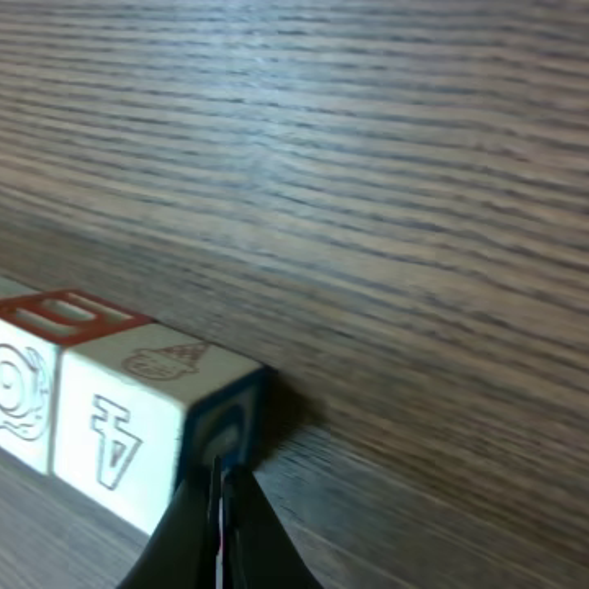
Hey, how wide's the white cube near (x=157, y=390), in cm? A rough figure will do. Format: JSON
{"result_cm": 4}
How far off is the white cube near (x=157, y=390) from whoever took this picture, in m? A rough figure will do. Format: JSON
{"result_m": 0.09}
